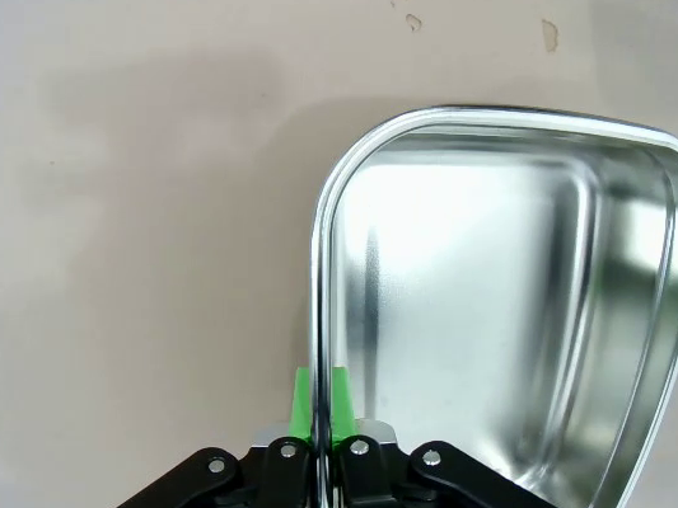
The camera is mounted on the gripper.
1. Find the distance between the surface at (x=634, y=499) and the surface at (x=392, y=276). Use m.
0.259 m
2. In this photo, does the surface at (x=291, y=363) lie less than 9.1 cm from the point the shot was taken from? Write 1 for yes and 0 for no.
0
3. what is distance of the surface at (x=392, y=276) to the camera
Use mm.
169 mm
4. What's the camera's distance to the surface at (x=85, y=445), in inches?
6.7 in
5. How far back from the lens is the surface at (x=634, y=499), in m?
0.244 m
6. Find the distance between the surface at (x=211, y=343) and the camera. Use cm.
16.5 cm
